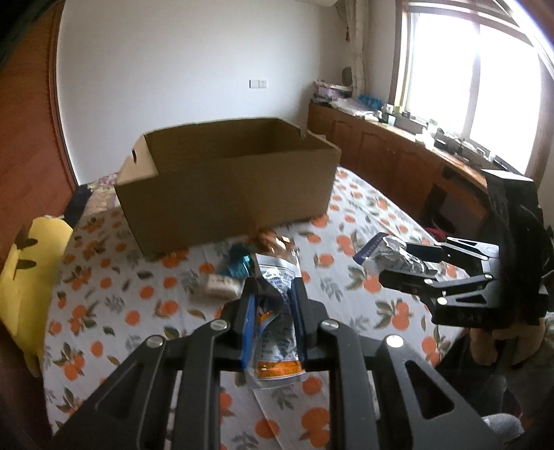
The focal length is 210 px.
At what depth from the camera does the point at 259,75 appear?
1.615m

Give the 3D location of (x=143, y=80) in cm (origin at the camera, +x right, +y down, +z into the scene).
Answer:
(-111.8, -126.5, 120.2)

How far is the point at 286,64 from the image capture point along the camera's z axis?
1621 mm

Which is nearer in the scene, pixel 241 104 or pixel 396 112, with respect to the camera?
pixel 396 112

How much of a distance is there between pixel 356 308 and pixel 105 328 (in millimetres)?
305

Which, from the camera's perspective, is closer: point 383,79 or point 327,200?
point 327,200

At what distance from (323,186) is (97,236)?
1.317 ft

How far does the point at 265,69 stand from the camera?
5.231 ft

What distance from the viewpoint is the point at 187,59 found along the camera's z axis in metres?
1.261

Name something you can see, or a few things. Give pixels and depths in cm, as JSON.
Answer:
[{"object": "orange-edged snack packet", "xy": [275, 332], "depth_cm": 10.1}, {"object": "open cardboard box", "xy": [229, 183], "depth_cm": 24.4}, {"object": "bed", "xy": [346, 249], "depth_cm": 30.5}]

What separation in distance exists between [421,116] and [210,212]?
2.033m

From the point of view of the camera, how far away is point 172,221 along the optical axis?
0.803 feet

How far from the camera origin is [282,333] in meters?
0.101

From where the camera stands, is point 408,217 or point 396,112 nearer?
point 408,217

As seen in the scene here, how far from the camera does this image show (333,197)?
41.6cm

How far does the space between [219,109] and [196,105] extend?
22.8 cm

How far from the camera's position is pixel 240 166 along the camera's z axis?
236 mm

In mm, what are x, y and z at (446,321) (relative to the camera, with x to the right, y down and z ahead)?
(119, 64, 102)
